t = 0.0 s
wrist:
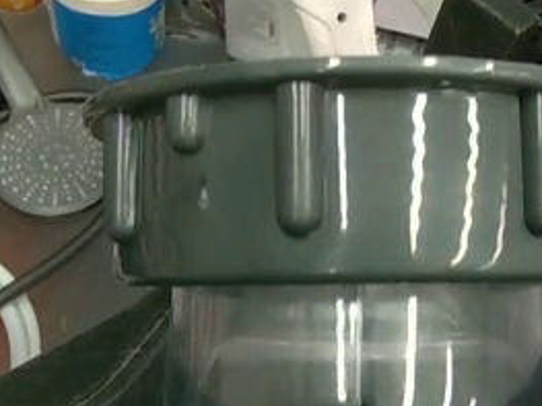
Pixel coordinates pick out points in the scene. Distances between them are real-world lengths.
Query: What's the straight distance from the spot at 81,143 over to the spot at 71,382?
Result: 68.4cm
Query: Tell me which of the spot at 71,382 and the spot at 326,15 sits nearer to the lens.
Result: The spot at 71,382
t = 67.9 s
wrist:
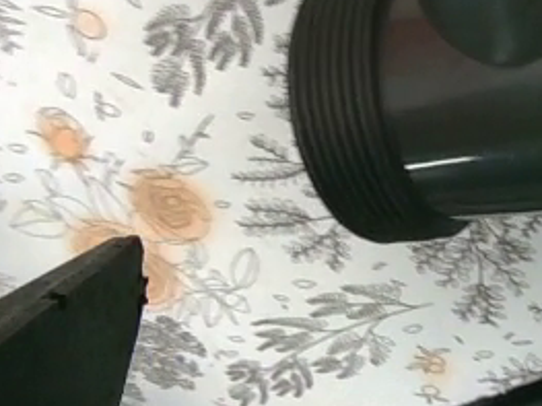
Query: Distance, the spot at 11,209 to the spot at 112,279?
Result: 17.2cm
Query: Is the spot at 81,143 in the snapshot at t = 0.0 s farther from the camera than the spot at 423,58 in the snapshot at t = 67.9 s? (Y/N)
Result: Y
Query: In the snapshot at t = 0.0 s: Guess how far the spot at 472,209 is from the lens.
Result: 9.2cm
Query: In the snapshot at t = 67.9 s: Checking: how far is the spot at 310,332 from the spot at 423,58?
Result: 16.1cm
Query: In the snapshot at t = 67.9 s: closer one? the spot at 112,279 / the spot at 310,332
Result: The spot at 112,279
